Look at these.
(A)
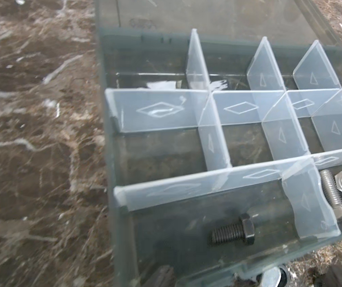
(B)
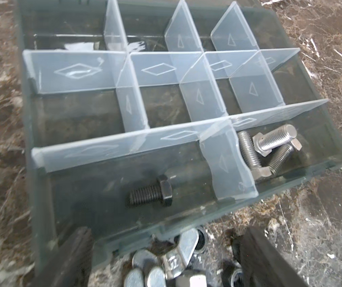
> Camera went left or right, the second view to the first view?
left
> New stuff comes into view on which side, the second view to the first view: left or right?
left
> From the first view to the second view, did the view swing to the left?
no
